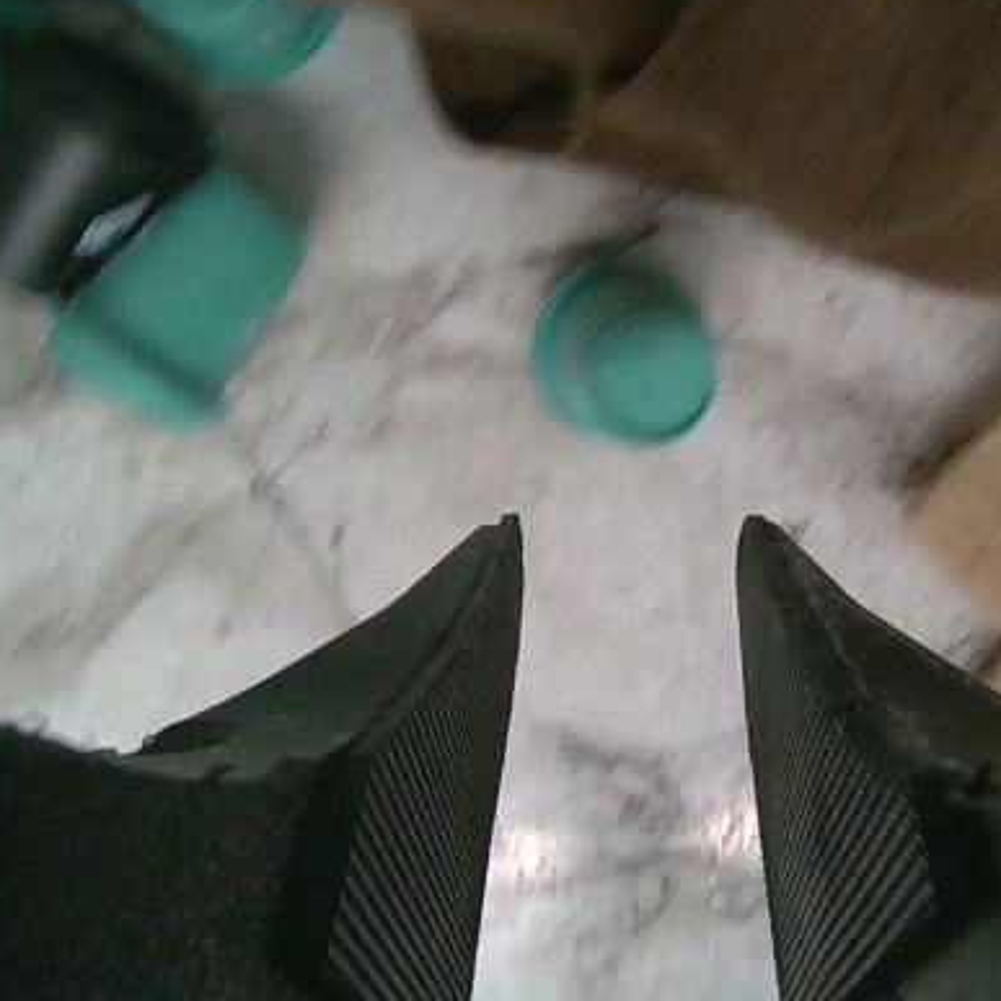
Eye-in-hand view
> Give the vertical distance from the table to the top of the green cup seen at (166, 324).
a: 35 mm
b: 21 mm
a
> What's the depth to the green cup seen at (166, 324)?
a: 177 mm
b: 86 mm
a
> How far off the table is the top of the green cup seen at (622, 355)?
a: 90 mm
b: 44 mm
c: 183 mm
b
